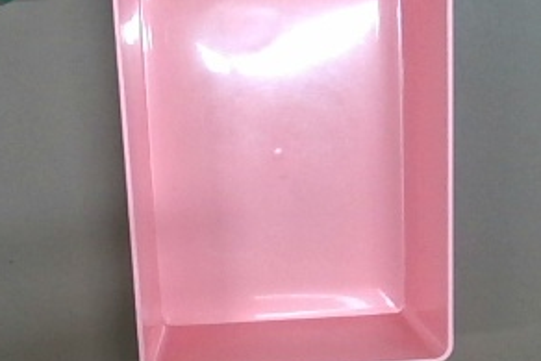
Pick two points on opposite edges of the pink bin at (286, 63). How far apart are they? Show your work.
Actual span ≈ 25.2 cm
Edge pixels: (126, 163), (451, 144)
Span in pixels = √((451 - 126)² + (163 - 144)²) = 326 px
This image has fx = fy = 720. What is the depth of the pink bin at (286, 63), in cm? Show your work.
Distance from the camera = focal length × actual span / span in pixels = 720 × 25.2 / 326 = 55.7 cm
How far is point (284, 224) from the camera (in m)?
0.634
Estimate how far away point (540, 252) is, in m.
0.636
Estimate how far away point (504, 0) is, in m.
0.598
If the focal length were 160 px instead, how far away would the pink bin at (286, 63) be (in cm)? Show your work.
Distance from the camera = focal length × actual span / span in pixels = 160 × 25.2 / 326 = 12.4 cm
